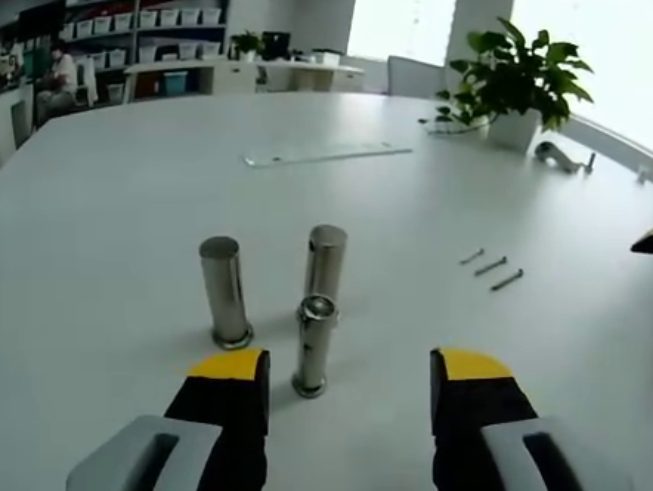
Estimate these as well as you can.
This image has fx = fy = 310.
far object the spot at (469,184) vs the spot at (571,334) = the spot at (469,184)
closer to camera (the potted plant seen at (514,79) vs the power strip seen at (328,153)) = the power strip
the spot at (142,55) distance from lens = 344.0 cm
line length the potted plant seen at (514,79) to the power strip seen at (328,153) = 57.0 cm
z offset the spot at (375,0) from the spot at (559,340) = 282.1 cm
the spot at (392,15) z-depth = 287.8 cm
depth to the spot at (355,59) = 353.3 cm
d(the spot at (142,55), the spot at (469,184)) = 503.1 cm
